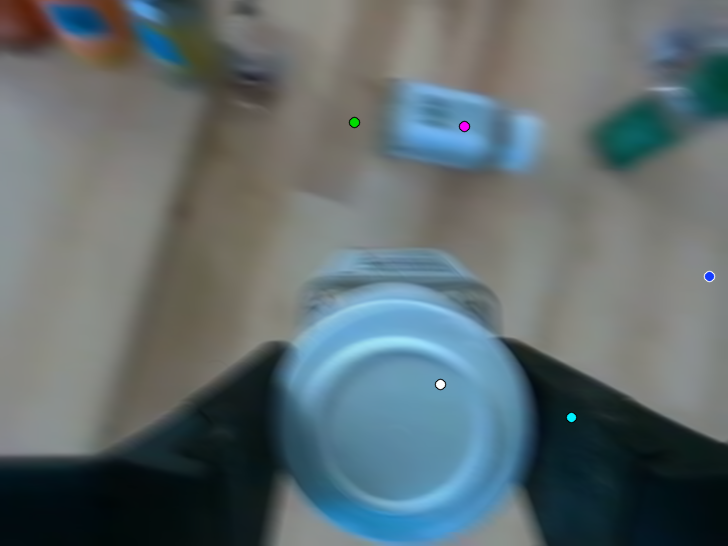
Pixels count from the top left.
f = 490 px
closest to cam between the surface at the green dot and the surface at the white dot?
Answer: The surface at the white dot
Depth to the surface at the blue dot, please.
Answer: Roughly 0.419 meters
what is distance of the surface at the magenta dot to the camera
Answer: Roughly 0.346 meters
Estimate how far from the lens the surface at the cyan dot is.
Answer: Roughly 0.072 meters
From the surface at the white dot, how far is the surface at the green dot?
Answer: Roughly 0.326 meters
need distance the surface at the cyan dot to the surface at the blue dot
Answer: Roughly 0.433 meters
